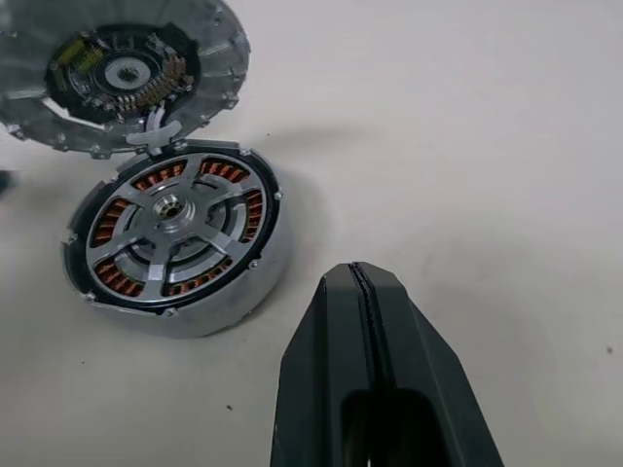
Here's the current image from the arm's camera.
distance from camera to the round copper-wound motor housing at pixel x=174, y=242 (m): 0.16
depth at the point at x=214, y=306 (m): 0.15
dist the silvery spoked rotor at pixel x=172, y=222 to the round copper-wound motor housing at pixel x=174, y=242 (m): 0.01
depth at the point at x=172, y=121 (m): 0.18
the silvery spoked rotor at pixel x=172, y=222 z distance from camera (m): 0.17
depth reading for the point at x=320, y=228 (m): 0.19
